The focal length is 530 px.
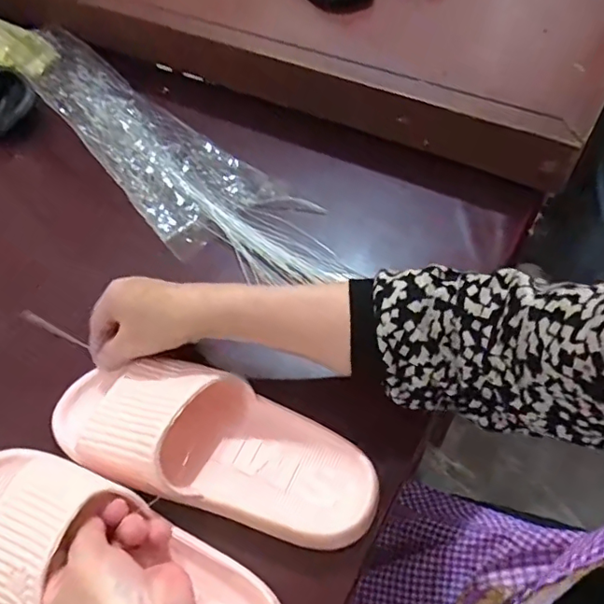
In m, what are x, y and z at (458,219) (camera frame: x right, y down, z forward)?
(0.168, -0.088, 0.566)

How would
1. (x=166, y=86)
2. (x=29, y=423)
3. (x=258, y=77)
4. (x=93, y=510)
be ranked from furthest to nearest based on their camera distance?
(x=166, y=86), (x=258, y=77), (x=29, y=423), (x=93, y=510)

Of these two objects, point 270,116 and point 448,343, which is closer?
point 448,343

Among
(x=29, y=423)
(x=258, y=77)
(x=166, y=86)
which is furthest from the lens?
(x=166, y=86)

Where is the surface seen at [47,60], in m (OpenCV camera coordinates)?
(-0.353, -0.335, 0.742)

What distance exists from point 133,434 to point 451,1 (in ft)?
2.353

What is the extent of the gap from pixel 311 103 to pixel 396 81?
0.115 meters

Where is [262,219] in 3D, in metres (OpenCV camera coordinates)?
(-0.042, -0.087, 0.566)

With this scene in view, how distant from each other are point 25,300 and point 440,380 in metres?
0.451

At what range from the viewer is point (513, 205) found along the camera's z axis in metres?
0.613

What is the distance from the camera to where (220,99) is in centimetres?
71.6

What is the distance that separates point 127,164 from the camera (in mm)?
599

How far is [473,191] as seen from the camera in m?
0.627

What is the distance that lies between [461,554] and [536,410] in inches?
10.97

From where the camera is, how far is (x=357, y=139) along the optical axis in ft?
2.154

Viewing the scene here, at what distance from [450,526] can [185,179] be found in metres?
0.470

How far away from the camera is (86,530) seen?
1.105 feet

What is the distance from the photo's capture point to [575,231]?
1.116 metres

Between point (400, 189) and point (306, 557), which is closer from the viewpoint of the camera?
point (306, 557)

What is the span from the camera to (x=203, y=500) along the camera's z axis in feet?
1.268

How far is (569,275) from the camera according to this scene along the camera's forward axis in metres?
1.237

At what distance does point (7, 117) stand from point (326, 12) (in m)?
0.429

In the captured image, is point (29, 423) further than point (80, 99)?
No
